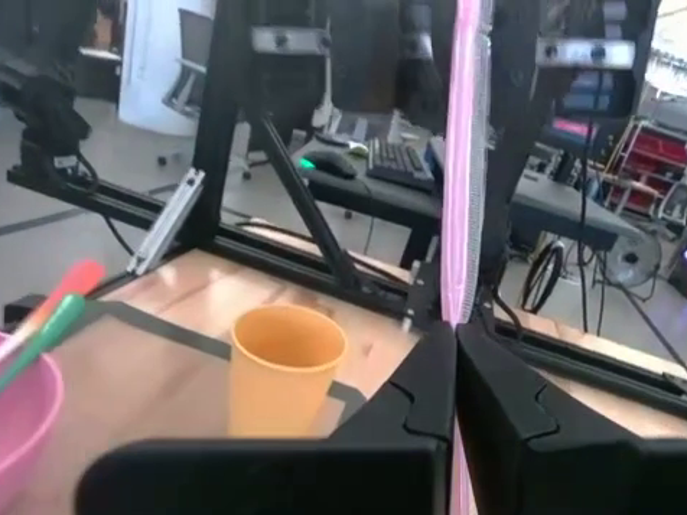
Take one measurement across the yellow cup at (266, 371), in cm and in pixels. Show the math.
True span ≈ 7.0 cm
Opposite edges: (229, 370), (333, 373)
Span in pixels = sqrt((333 - 229)^2 + (373 - 370)^2) = 104 px
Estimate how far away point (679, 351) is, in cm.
324.9
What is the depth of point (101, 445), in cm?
32.7
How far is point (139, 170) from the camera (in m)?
3.11
